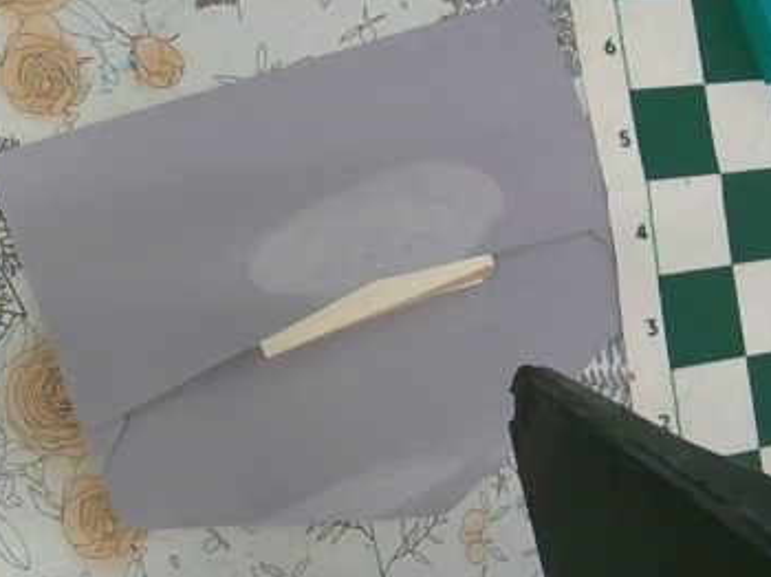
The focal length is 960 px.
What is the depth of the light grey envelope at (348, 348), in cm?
33.7
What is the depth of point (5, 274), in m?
0.308
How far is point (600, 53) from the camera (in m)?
0.373
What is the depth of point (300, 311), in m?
0.329
